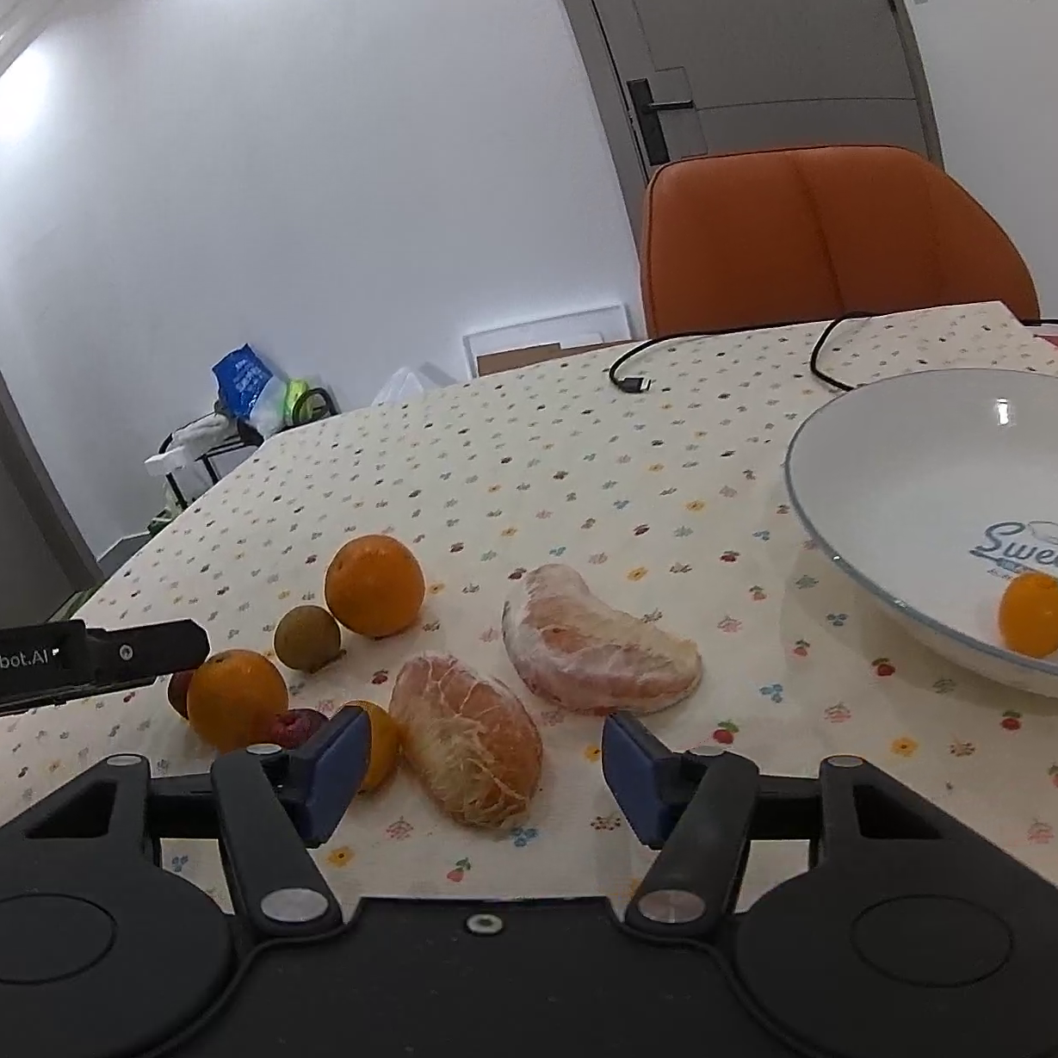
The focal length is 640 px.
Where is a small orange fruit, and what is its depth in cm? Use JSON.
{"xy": [373, 586], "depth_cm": 24.2}
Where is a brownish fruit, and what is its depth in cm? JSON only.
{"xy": [306, 637], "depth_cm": 24.5}
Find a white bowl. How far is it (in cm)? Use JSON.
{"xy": [937, 485], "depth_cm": 21.5}
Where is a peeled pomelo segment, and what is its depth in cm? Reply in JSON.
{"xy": [588, 657], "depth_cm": 18.6}
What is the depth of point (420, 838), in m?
0.17
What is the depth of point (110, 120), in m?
1.45
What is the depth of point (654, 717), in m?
0.18
